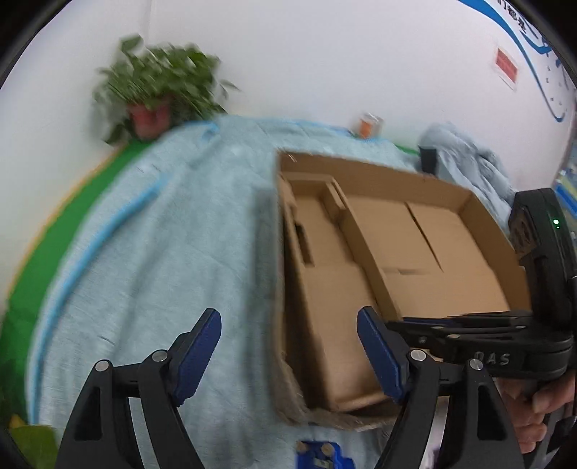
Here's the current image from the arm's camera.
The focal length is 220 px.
Input: Give me the range from the camera to the spot at pixel <371, 325>.
Output: 9.0 cm
Input: Locate a cardboard box with one point. Answer 'not visible' if you can't see it.
Output: <375, 231>
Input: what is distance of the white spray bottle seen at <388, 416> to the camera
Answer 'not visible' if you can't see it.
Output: not visible
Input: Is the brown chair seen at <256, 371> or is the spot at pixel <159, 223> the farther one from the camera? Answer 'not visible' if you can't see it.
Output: not visible
